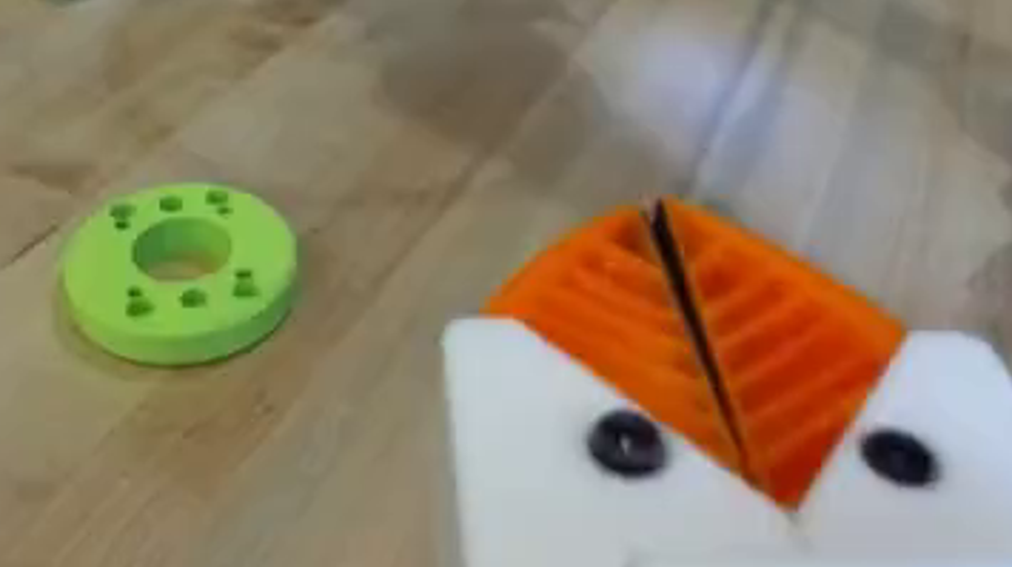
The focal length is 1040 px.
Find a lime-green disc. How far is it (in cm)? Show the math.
Pixel: (178, 257)
Opposite edges: (61, 276), (295, 276)
Size in pixels = 295 - 61 = 234 px
Real size ~ 8.6 cm
Depth = focal length * real size / size in pixels = 1040 * 8.6 / 234 = 38.2 cm
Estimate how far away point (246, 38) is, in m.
0.565
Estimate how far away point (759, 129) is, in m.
0.525
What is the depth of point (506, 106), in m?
0.528
